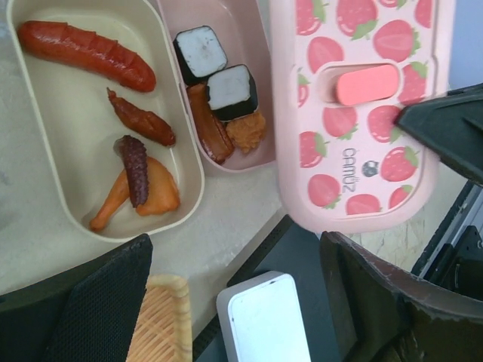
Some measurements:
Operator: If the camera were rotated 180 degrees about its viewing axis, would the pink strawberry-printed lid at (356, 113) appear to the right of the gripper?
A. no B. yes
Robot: A. no
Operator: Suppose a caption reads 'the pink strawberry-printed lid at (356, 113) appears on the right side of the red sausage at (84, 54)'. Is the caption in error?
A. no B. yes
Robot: A. no
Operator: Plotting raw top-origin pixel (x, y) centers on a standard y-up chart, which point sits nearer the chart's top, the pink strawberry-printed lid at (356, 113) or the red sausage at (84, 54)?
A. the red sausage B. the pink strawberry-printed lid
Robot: B. the pink strawberry-printed lid
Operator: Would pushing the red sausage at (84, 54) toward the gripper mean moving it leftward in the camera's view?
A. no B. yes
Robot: A. no
